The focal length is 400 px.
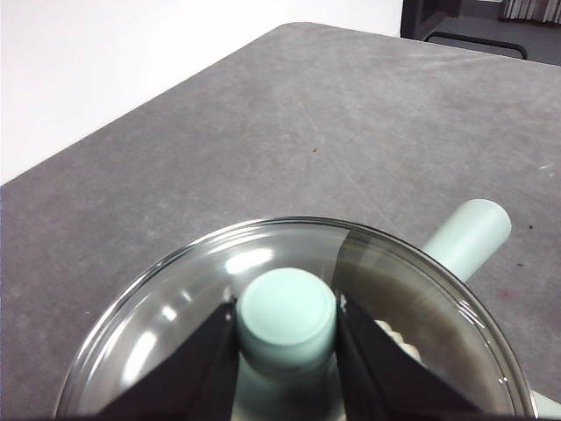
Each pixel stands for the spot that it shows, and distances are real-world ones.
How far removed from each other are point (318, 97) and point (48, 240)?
0.388m

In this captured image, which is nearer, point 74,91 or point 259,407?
point 259,407

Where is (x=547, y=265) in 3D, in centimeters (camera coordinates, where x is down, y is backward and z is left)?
(4.7, -34.6, -22.5)

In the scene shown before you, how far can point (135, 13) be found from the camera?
0.540 meters

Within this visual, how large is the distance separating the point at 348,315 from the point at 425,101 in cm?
51.6

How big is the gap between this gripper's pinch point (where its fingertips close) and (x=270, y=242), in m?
0.071

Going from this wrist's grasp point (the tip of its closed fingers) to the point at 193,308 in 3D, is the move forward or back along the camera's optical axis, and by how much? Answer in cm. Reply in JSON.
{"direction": "forward", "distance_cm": 5.5}

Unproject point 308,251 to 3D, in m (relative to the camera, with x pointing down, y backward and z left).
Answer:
(0.019, -0.192, -0.011)

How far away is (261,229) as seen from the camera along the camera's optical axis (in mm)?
192

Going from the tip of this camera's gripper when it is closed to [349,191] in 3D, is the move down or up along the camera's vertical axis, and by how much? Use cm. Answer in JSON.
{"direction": "up", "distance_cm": 5.1}

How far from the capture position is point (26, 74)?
1.500 feet

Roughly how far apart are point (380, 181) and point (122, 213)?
0.923 ft

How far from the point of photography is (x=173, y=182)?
0.458m

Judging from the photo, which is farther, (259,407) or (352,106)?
(352,106)

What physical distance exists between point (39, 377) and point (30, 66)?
0.348 meters

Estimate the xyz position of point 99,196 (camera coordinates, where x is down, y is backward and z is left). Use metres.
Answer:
(-0.017, -0.449, 0.210)

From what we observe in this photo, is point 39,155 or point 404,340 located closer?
point 404,340

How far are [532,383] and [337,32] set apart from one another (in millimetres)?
663

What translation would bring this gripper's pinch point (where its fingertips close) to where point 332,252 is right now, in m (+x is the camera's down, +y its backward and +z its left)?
(-0.010, -0.067, -0.021)

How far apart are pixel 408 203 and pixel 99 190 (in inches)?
13.47

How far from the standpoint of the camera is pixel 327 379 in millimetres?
114

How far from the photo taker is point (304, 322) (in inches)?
4.09

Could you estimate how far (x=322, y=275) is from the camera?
0.599 feet

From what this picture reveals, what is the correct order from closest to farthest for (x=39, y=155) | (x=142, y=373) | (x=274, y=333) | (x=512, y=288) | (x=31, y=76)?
(x=274, y=333) < (x=142, y=373) < (x=512, y=288) < (x=31, y=76) < (x=39, y=155)

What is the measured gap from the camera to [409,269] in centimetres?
17.8

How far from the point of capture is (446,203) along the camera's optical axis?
40.6 cm

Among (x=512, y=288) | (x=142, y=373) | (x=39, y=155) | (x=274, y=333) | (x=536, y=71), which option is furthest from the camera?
(x=536, y=71)
